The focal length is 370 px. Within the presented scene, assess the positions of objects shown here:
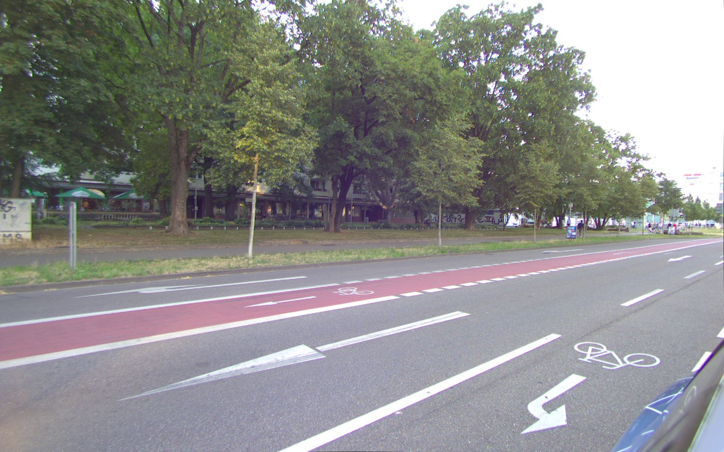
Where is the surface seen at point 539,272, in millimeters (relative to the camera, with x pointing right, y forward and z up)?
(5550, 11380, -1476)

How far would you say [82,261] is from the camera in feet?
34.3

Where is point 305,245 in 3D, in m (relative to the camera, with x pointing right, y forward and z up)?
(-2.47, 17.83, -1.08)

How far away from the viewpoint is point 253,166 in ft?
41.0

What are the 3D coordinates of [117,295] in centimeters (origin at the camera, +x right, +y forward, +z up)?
(-463, 724, -138)

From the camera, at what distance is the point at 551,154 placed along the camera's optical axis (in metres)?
28.9

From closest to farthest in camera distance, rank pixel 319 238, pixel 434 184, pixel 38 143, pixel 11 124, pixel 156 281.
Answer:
pixel 156 281, pixel 11 124, pixel 38 143, pixel 434 184, pixel 319 238

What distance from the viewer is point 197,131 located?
1206 cm

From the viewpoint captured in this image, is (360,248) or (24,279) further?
(360,248)

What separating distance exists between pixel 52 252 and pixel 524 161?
2756 centimetres

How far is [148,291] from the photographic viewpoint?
7.58m

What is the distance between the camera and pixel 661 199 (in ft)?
166

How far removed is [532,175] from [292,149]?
22.8m

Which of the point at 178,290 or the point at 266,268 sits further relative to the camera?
the point at 266,268

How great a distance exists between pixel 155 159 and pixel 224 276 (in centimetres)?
1079

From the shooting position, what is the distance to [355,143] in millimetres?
17293

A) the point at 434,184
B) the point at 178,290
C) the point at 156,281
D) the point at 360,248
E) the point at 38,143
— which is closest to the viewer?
the point at 178,290

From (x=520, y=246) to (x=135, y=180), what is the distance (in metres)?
22.8

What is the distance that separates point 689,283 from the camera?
9.56 m

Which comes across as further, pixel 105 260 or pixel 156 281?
pixel 105 260

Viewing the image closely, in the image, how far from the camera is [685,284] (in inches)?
370

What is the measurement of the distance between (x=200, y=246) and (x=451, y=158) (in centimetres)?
1234

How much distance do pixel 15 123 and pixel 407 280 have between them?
1117cm
